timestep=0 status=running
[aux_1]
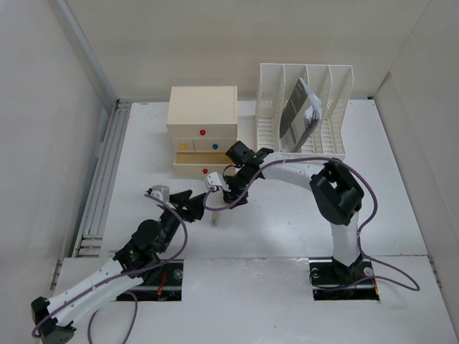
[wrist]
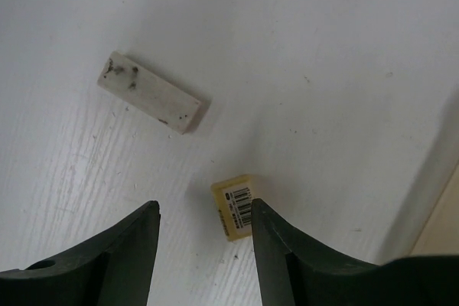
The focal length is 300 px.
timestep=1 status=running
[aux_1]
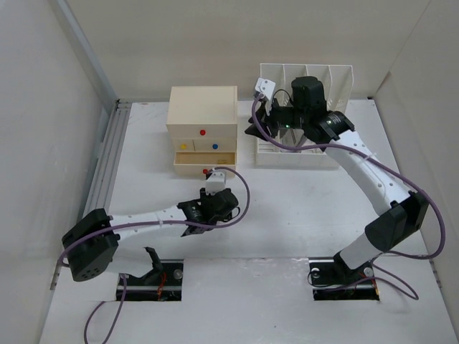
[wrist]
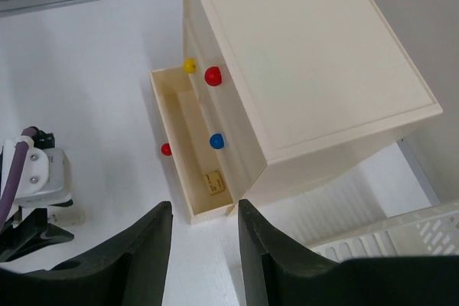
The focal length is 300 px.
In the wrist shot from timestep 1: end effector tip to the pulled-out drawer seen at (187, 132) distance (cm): 35.2
